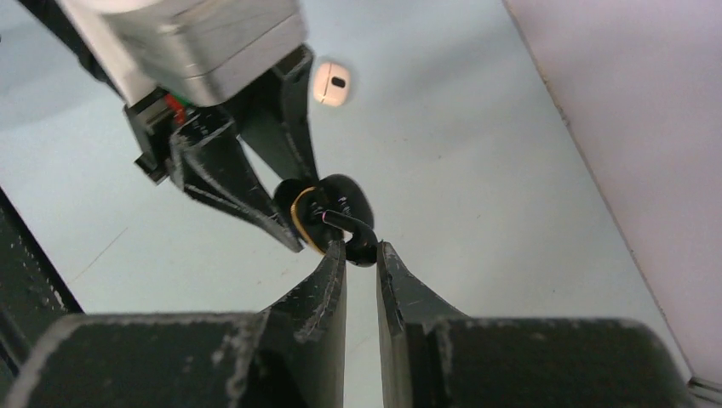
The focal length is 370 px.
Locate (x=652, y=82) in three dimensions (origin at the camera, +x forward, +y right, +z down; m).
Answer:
(0.493, 0.393, -0.169)

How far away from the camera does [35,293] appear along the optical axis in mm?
352

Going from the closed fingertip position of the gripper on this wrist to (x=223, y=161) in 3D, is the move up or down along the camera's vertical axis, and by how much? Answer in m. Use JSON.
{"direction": "up", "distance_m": 0.036}

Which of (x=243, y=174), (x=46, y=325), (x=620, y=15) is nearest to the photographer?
(x=243, y=174)

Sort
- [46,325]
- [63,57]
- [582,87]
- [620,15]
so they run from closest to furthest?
1. [46,325]
2. [63,57]
3. [620,15]
4. [582,87]

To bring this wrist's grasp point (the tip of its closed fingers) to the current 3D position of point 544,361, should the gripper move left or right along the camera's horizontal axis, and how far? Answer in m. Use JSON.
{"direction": "right", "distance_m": 0.017}

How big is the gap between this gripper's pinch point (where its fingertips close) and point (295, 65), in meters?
0.082

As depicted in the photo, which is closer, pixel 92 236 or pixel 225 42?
pixel 225 42

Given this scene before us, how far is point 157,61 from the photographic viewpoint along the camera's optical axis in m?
0.094

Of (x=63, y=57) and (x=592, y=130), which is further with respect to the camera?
(x=592, y=130)

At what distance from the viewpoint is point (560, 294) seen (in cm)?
57.7

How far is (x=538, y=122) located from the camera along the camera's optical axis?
596 mm

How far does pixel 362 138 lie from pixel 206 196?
0.299m

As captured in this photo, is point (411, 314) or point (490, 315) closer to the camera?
point (411, 314)

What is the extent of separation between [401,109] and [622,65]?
320 mm

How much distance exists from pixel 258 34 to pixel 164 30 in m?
0.022

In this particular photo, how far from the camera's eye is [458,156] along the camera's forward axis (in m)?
0.536

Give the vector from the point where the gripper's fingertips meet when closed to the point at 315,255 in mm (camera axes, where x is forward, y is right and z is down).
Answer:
(301, -59, 44)

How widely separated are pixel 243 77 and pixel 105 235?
375 mm

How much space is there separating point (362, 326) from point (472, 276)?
0.583 ft

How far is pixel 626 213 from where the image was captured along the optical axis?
0.620 metres

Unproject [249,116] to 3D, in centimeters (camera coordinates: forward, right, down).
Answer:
(19.8, -6.2, -4.8)

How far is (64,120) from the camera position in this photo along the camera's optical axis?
37.6cm

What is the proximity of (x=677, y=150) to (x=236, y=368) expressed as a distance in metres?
0.664

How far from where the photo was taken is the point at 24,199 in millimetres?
358

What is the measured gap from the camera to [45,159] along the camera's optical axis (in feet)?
1.204

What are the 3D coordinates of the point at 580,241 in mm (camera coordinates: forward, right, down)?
(602, 358, 60)
